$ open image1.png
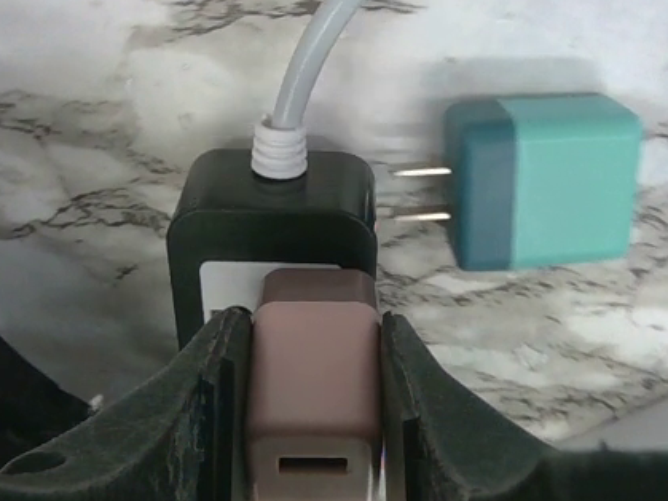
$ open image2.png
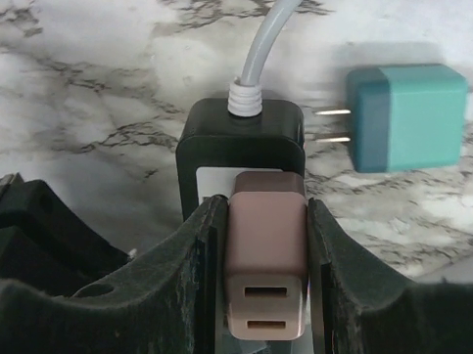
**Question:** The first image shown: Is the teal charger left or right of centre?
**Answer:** right

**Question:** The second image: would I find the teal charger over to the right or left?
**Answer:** right

